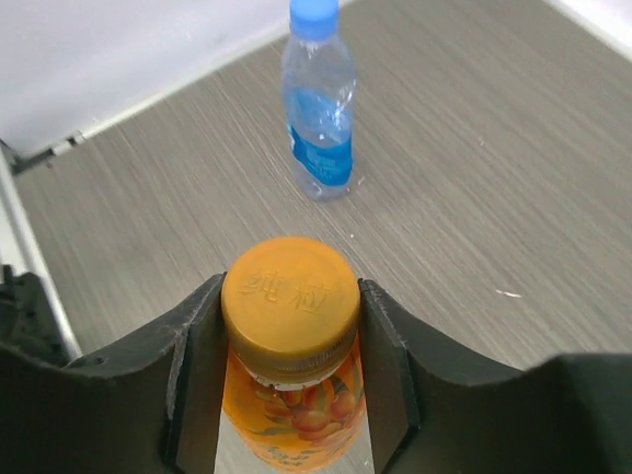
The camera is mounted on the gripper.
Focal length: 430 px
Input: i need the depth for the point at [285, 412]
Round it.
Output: 0.13 metres.
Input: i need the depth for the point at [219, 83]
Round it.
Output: 0.54 metres.
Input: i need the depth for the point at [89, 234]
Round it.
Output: 0.46 metres.
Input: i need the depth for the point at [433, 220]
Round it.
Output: 0.45 metres.
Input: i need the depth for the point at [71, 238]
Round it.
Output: 0.46 metres.
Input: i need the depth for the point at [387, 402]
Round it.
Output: 0.10 metres.
